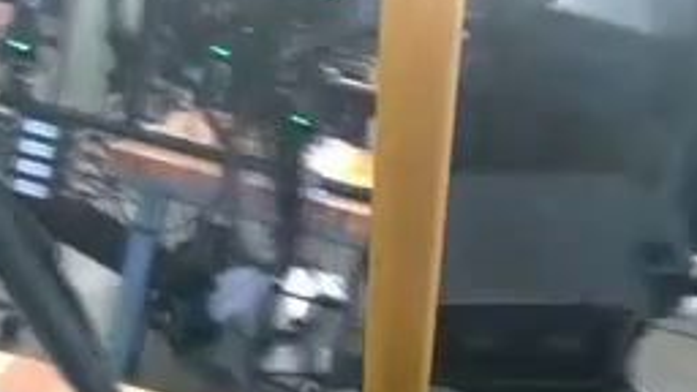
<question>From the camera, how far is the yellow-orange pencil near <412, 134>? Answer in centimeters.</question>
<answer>roughly 8.5 cm</answer>
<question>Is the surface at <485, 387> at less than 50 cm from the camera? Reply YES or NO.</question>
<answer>YES</answer>
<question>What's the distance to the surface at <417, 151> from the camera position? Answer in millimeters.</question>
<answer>roughly 86 mm</answer>
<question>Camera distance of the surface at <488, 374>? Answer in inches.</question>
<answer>roughly 8.2 in</answer>
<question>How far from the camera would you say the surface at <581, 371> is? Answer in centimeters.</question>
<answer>roughly 20.4 cm</answer>
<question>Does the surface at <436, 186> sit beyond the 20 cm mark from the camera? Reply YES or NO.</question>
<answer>NO</answer>
